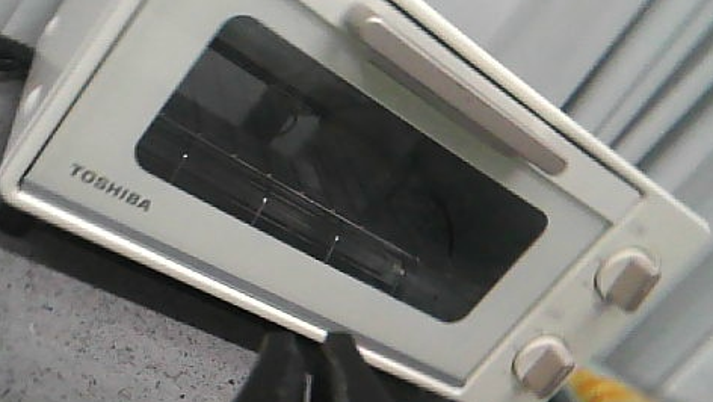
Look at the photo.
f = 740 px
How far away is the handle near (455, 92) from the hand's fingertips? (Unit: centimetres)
About 24.3 cm.
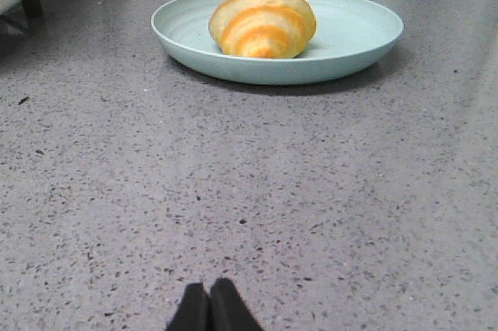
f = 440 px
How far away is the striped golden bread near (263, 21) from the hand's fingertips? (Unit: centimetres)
About 26.2 cm.
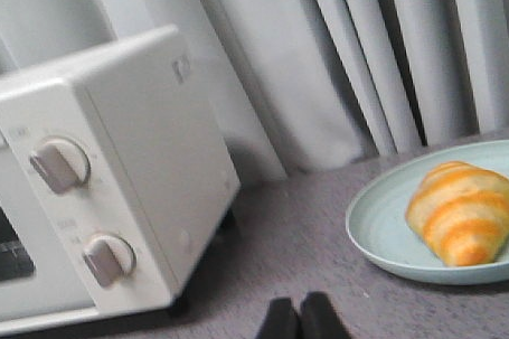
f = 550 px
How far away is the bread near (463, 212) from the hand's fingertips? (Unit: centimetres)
About 28.4 cm.
